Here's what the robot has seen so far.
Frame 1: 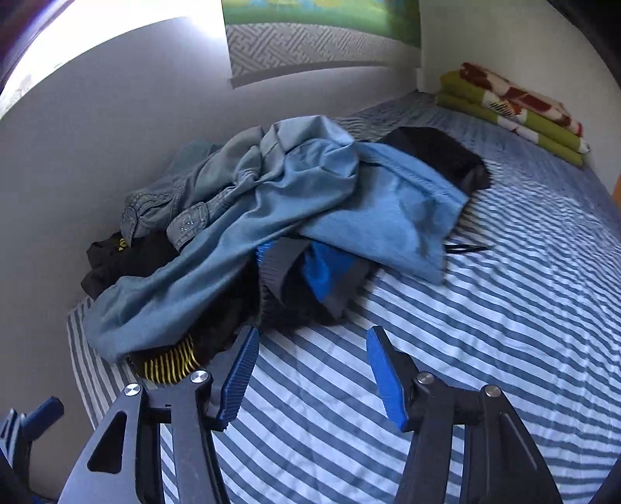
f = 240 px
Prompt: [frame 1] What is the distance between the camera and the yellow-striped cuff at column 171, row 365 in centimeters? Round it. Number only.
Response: 22

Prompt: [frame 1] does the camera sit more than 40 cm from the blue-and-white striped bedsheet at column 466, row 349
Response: No

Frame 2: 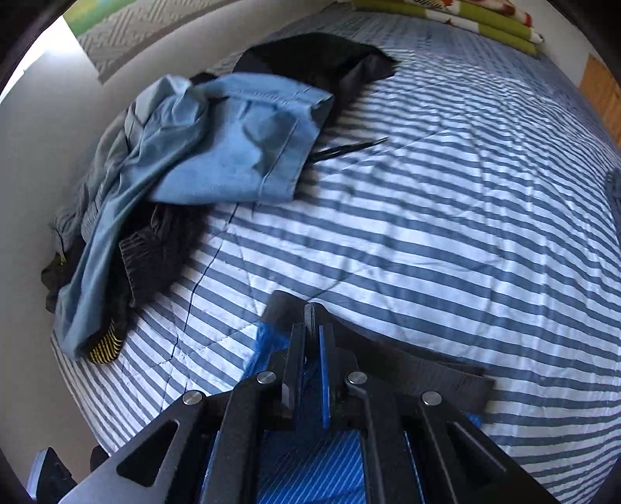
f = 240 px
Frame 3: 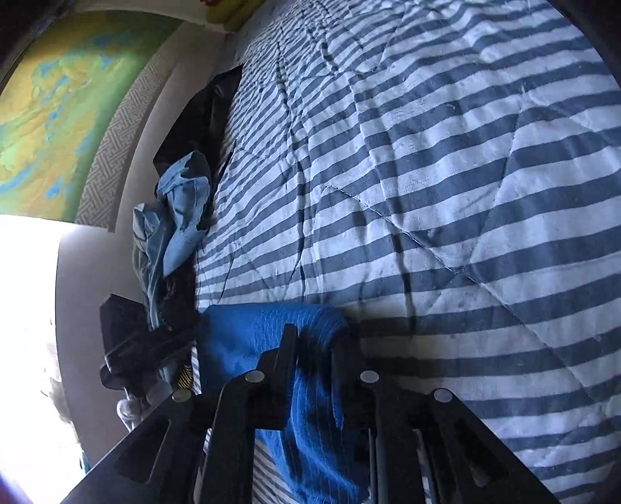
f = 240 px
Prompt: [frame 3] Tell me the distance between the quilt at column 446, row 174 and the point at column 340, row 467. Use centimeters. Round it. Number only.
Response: 16

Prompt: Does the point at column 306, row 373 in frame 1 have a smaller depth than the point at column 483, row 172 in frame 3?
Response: No

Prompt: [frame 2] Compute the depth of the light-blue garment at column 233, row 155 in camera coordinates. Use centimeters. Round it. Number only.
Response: 23

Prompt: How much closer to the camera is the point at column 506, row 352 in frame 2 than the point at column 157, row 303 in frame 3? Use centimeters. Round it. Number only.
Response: 25

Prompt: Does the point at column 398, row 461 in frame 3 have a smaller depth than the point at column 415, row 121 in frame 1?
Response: Yes

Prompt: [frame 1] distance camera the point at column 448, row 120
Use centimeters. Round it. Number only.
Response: 73

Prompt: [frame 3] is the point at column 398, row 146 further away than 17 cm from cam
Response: No

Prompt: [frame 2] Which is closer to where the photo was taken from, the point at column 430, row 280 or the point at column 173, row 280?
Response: point at column 430, row 280

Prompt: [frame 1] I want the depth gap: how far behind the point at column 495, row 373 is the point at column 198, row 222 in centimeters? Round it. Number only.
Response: 12

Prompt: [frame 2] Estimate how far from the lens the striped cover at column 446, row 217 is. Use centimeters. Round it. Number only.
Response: 20

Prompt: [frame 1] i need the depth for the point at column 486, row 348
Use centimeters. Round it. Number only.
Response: 19

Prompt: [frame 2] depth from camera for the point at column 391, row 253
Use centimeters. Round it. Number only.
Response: 20

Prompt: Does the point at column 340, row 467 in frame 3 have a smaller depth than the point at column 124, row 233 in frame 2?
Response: Yes

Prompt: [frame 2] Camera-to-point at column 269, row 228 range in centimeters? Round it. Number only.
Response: 24

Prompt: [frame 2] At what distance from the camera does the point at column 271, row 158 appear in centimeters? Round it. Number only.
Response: 23

